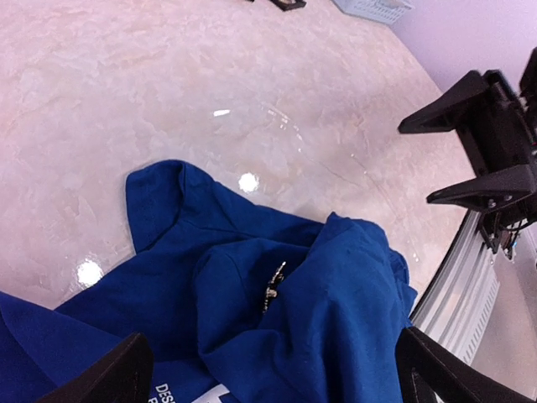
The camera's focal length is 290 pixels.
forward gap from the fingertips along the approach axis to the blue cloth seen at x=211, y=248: 10.3 cm
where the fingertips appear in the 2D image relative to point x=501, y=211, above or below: Below
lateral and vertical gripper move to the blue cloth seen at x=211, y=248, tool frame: Left by 3.9 cm and down by 2.6 cm
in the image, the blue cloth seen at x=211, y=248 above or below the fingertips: Above
